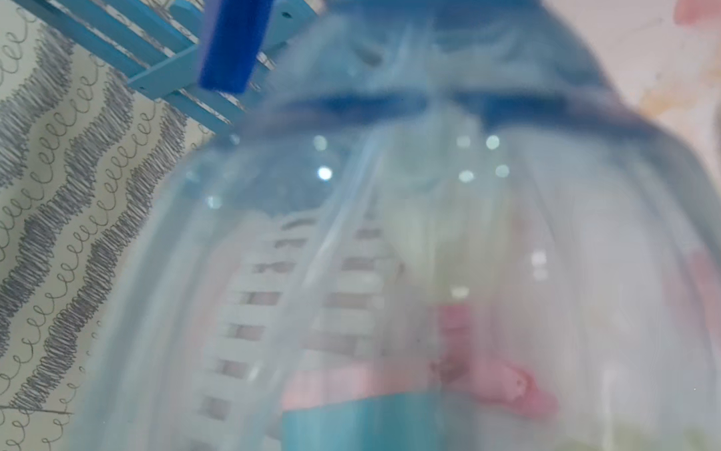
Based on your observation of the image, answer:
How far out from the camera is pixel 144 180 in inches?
22.68

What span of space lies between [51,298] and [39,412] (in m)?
0.116

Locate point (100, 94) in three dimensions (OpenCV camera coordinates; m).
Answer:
(-0.252, -0.121, 0.544)

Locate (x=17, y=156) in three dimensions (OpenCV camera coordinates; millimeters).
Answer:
(-309, -56, 513)

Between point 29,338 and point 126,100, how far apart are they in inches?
9.77

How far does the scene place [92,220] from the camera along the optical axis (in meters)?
0.552

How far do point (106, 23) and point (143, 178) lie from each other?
231mm

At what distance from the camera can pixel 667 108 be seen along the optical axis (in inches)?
9.42

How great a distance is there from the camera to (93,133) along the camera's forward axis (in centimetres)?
54.4

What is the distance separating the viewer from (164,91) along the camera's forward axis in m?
0.421

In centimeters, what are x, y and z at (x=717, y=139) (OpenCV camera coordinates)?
(19.3, -4.5, 21.2)

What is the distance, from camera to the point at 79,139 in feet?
1.764

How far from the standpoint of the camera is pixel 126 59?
0.413 metres

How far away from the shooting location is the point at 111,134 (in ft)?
1.816

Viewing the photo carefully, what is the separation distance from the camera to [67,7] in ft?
1.191
